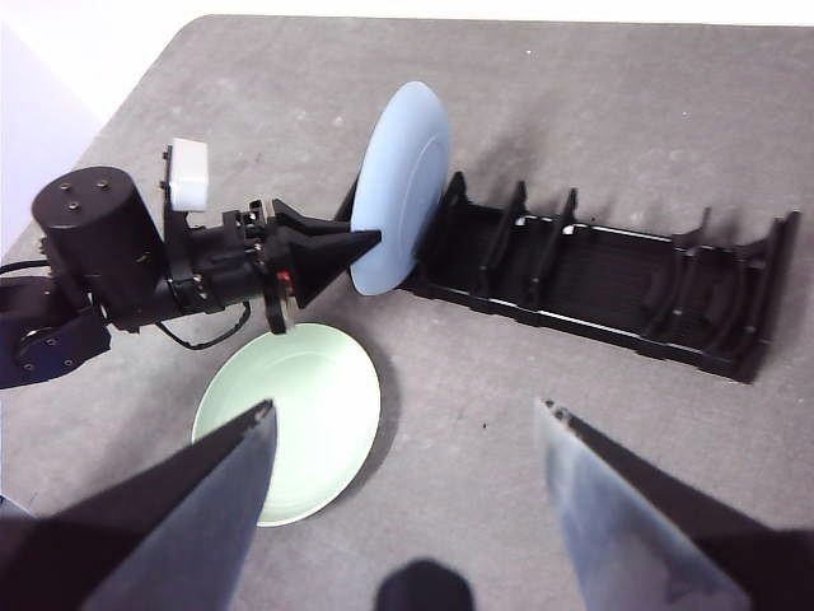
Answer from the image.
Q1. lateral delta fingertips to the blue plate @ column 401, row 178
A1. 0.012 m left

Q2. Tell me the sideways offset of the rack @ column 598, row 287 relative to the end effector.
A2. 0.173 m right

Q3. What is the distance between the camera and the rack?
A3. 0.545 m

Q4. how far is the blue plate in front of gripper along the direction its pointing
A4. 0.362 m

